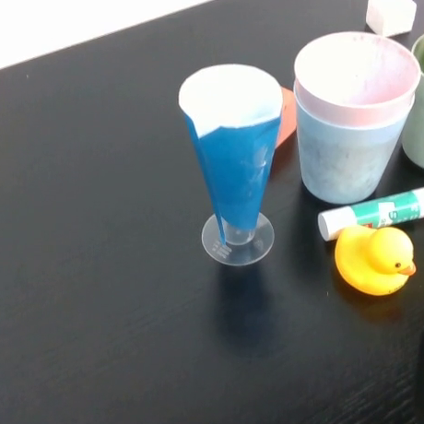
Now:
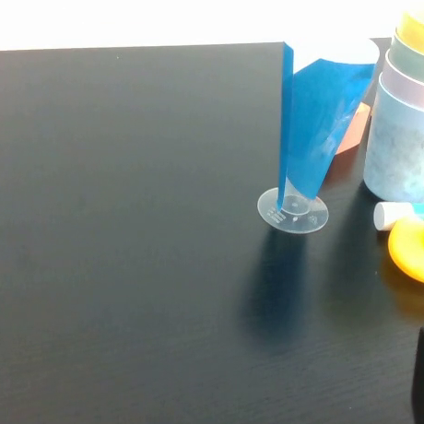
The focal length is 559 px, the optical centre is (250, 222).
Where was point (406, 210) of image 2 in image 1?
[348, 218]
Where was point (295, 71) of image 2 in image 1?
[200, 136]
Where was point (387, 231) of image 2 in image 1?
[333, 241]
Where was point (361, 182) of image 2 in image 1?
[301, 183]
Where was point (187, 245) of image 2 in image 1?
[140, 311]
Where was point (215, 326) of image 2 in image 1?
[182, 401]
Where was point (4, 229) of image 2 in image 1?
out of view
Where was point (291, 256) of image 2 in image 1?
[244, 295]
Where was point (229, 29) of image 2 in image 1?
[136, 14]
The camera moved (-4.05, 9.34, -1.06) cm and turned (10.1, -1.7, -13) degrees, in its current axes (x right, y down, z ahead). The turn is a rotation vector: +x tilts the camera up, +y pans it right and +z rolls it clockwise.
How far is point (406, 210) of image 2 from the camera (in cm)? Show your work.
Match in image 1: (348, 218)
Lens distortion: small
With the camera's turn undone = (348, 218) rotated by (-10.1, 1.7, 13) degrees = (354, 342)
Parallax in y = 342 − 210 = 132 px
Pixels from centre = 342 − 222 = 120 px
Depth = (focal length × move down − pixels from centre × move ahead) ÷ parallax = (559 × 9.34 − 120 × (-1.06)) ÷ 132 = (5221.06 − (-127.2)) ÷ 132 = 5348.26 ÷ 132 = 40.5 cm
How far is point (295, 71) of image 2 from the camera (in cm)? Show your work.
Match in image 1: (200, 136)
Lens distortion: small
With the camera's turn undone = (200, 136) rotated by (-10.1, 1.7, 13) degrees = (226, 227)
Parallax in y = 227 − 71 = 156 px
Pixels from centre = 227 − 222 = 5 px
Depth = (focal length × move down − pixels from centre × move ahead) ÷ parallax = (559 × 9.34 − 5 × (-1.06)) ÷ 156 = (5221.06 − (-5.3)) ÷ 156 = 5226.36 ÷ 156 = 33.5 cm
